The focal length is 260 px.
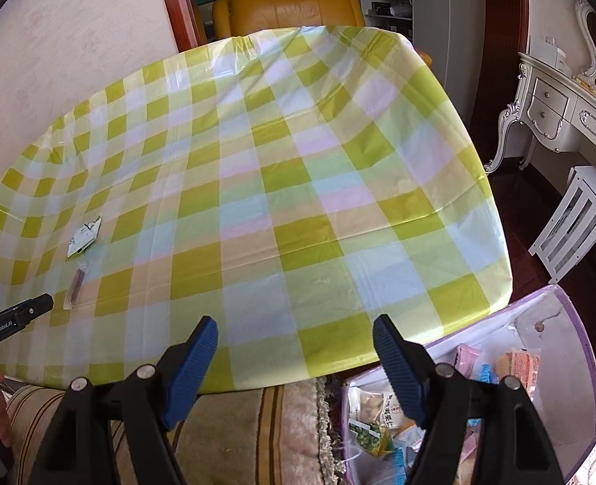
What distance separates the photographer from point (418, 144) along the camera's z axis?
253 mm

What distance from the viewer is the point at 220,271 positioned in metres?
0.233

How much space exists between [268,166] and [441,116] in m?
0.223

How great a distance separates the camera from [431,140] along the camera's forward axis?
23.9cm

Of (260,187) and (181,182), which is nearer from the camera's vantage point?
(260,187)

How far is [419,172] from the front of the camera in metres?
0.257

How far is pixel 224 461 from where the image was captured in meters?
0.107

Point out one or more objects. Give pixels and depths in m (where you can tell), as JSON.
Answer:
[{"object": "striped cushion", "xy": [264, 438], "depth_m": 0.130}, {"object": "purple-rimmed storage box", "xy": [567, 313]}, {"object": "yellow leather chair", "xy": [292, 9]}]

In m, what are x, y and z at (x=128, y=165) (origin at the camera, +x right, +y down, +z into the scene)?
(-0.331, -0.155, 0.409)

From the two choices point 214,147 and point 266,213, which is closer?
point 266,213

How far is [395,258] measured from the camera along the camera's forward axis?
0.217 meters

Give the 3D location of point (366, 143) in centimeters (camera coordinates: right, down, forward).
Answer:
(8.8, -12.8, 30.4)

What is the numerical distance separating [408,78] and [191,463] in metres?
0.412

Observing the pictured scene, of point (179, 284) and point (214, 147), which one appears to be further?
point (214, 147)

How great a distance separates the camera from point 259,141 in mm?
364

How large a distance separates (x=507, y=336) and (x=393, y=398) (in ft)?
0.668

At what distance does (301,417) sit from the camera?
0.504 feet

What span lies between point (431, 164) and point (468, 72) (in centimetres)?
173.2
